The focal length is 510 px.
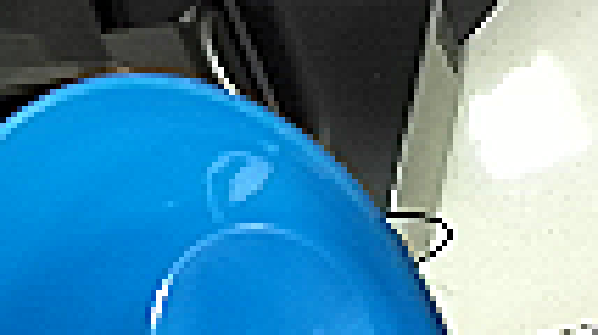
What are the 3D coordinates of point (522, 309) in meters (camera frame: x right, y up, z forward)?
(0.354, -0.226, 0.761)

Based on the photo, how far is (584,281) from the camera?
71.3 centimetres

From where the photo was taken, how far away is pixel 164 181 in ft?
0.567

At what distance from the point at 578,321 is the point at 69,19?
819mm

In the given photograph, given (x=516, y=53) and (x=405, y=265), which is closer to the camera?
(x=405, y=265)

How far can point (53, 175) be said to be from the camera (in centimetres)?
16.5

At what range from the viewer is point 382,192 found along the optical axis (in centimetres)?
45.9

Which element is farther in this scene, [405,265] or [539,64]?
[539,64]

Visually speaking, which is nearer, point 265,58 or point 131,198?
point 131,198

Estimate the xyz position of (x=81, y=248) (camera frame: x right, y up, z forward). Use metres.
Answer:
(-0.072, -0.027, 0.177)

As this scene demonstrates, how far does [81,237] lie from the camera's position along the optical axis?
176 mm

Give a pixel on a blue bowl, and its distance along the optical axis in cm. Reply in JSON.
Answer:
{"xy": [164, 287], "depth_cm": 18.6}

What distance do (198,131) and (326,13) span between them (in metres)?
0.351

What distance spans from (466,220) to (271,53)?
44.5cm

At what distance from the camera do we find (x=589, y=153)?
681 mm

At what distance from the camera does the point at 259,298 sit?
0.553 ft

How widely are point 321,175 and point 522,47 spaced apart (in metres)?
0.666

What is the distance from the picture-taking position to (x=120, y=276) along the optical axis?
0.598 feet
